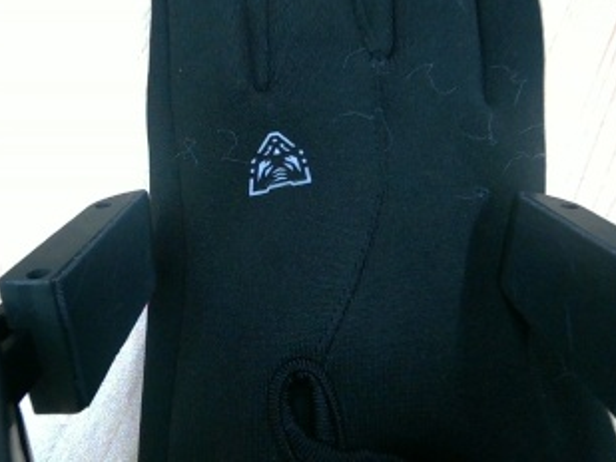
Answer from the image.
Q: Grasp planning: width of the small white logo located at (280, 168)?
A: approx. 0.013 metres
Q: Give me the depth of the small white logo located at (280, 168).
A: approx. 0.106 metres
